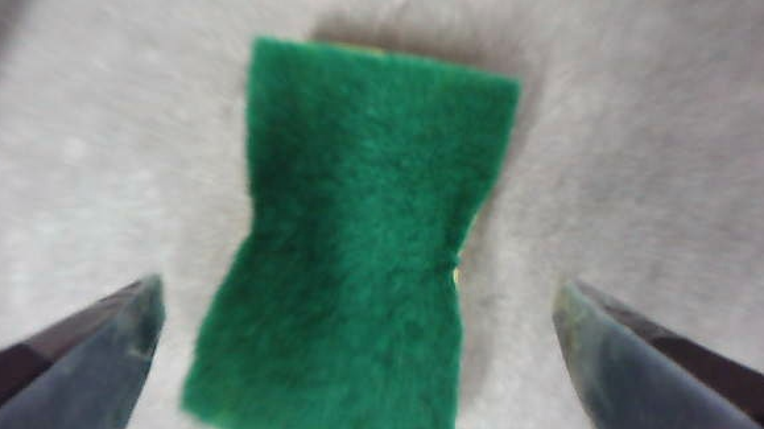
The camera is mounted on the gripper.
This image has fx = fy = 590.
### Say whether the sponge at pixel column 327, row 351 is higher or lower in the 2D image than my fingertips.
Lower.

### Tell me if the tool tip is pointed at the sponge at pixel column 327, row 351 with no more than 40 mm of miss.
Yes.

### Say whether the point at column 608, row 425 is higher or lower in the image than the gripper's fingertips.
Lower.

